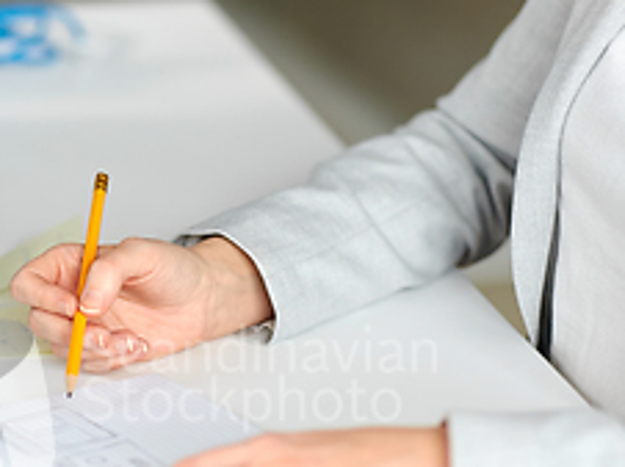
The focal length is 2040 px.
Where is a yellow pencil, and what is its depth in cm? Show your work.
Position in the image: (84, 277)
Endpoints: (70, 396), (100, 175)
Size in pixels = sqrt((100 - 70)^2 + (396 - 175)^2) = 223 px
Physical size ≈ 12.0 cm
Depth = focal length * physical size / size in pixels = 2040 * 12.0 / 223 = 109.8 cm
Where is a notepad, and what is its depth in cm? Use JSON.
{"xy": [34, 460], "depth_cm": 100.6}
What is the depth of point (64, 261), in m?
1.128
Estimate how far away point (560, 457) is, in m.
0.949
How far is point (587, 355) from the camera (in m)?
1.165
